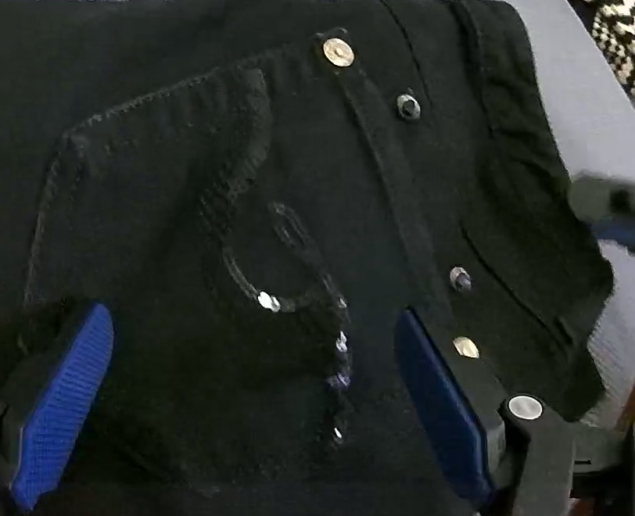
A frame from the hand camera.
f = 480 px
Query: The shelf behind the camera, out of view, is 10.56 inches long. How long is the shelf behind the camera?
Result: The shelf behind the camera is 10.56 inches long.
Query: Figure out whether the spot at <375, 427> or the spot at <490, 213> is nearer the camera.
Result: The spot at <375, 427>
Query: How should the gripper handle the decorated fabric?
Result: Grip gently, without snagging the sequins
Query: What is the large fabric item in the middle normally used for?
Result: Wearing as clothing
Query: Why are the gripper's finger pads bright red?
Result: They aren't red; they're blue
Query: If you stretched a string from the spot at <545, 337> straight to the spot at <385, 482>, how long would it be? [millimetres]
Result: 99 mm
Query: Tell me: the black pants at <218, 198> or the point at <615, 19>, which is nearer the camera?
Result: The black pants
